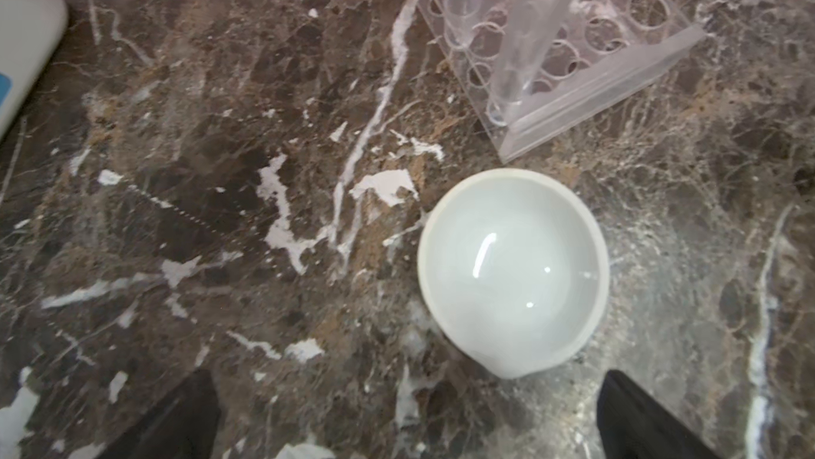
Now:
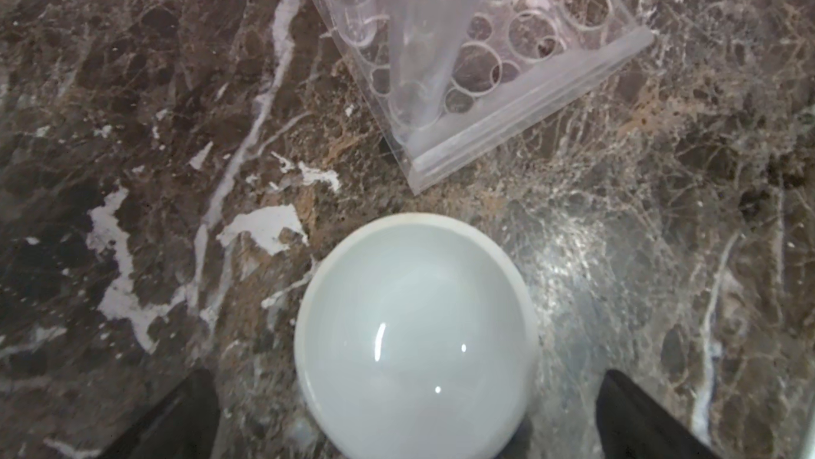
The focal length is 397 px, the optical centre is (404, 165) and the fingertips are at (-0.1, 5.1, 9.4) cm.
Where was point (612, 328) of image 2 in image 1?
[674, 279]
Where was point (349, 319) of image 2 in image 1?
[456, 249]
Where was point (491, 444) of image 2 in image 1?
[570, 356]
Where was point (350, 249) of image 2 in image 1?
[456, 196]
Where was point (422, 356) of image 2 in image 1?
[514, 281]
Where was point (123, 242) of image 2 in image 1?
[282, 193]
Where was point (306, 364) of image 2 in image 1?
[426, 279]
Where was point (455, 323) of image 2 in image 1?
[541, 257]
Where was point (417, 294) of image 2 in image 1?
[510, 232]
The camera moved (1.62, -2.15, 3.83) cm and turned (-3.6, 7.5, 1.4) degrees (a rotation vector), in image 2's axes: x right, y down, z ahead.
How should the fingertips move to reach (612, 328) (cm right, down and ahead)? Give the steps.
In image 1: (674, 279)
Lens distortion: small
Corrected for the turn = (674, 279) rotated by (3.6, -7.5, -1.4) degrees = (603, 240)
Disparity in y = 240 − 328 = -88 px
Pixels from centre = 240 − 165 = 75 px
Depth = (focal length × move down − pixels from centre × move ahead) / disparity = (397 × (-2.15) − 75 × 3.83) / (-88) = (-853.55 − 287.25) / (-88) = -1140.8 / (-88) = 13.0 cm
Right of the camera ≈ 6.9 cm
Down from the camera ≈ 5.0 cm
From the fingertips = (right, down, depth) − fingertips = (6.9, 5.0, 13.0) − (-0.1, 5.1, 9.4) = (7.0, -0.1, 3.6) cm
Would closing now pinch that exact spot? no
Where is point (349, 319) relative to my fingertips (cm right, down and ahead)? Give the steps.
In image 1: (456, 249)
Lens distortion: small
Corrected for the turn = (456, 249) rotated by (3.6, -7.5, -1.4) degrees = (405, 222)
Disparity in y = 222 − 319 = -97 px
Pixels from centre = 222 − 165 = 57 px
Depth = (focal length × move down − pixels from centre × move ahead) / disparity = (397 × (-2.15) − 57 × 3.83) / (-97) = (-853.55 − 218.31) / (-97) = -1071.86 / (-97) = 11.1 cm
Right of the camera ≈ -1.5 cm
Down from the camera ≈ 4.0 cm
From the fingertips = (right, down, depth) − fingertips = (-1.5, 4.0, 11.1) − (-0.1, 5.1, 9.4) = (-1.4, -1.1, 1.7) cm
Would closing now pinch that exact spot? no
